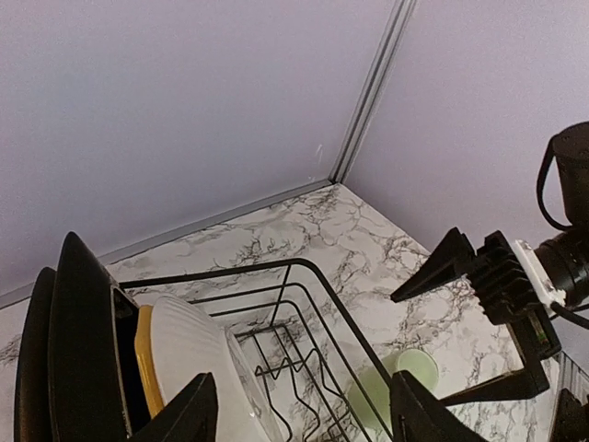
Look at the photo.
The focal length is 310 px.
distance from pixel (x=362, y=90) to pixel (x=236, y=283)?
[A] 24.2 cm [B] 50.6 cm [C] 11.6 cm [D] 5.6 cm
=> [B]
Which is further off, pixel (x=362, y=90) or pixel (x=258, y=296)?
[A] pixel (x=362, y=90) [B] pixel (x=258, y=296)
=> [A]
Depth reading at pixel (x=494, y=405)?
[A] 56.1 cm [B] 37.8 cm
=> [B]
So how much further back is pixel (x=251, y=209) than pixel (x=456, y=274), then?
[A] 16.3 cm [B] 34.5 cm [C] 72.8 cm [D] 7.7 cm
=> [B]
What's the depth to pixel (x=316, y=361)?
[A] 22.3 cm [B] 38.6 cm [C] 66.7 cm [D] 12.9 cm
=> [B]
